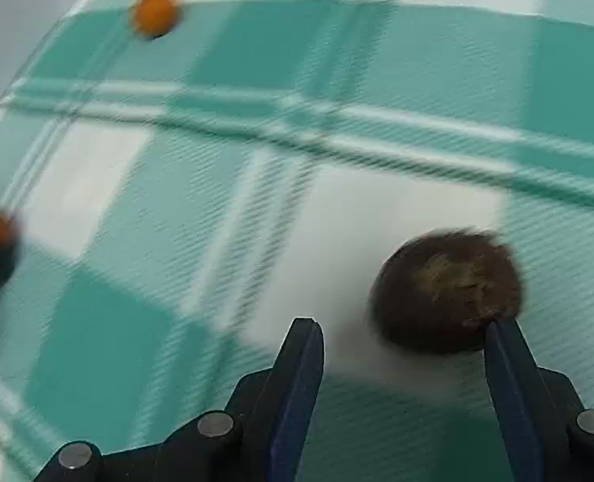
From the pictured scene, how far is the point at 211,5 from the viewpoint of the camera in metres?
0.278

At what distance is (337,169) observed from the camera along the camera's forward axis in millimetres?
187

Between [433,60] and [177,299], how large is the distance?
5.83 inches

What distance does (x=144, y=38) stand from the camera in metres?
0.287

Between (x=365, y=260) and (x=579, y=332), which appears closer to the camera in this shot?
(x=579, y=332)

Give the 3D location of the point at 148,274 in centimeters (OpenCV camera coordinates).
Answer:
(-6.2, 1.4, 19.6)

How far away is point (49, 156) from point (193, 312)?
0.159 metres

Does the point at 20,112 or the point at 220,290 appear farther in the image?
the point at 20,112

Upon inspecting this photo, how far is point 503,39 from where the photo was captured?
19.1cm

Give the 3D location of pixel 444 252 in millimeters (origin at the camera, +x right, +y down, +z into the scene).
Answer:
(38, 3, 121)

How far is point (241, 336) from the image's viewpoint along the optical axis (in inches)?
6.67

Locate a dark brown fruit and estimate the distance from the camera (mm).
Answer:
(449,292), 114 mm

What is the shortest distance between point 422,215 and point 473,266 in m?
0.054

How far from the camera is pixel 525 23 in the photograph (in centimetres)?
19.1

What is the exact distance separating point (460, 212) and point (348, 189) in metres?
0.044

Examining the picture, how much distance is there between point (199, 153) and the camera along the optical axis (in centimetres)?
21.7

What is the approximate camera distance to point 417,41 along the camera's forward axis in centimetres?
20.6

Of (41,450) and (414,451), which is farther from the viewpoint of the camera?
(41,450)
